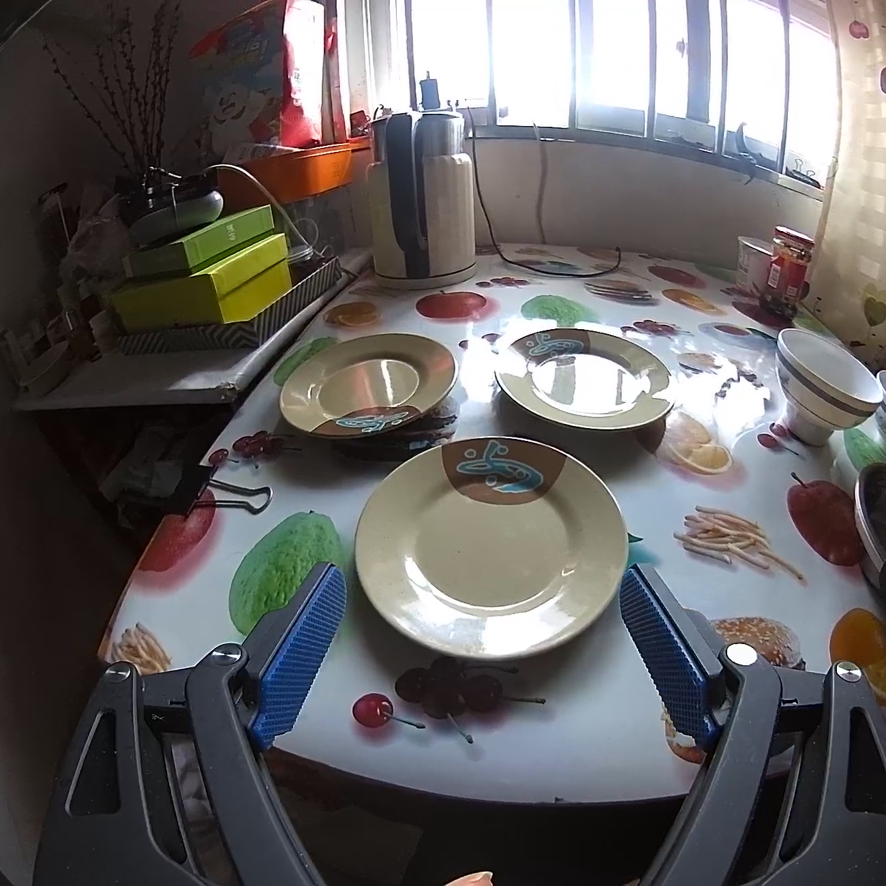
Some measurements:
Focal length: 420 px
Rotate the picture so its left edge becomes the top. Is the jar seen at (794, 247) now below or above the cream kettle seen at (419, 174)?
below

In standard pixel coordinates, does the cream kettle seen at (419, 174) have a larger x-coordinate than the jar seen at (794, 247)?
no

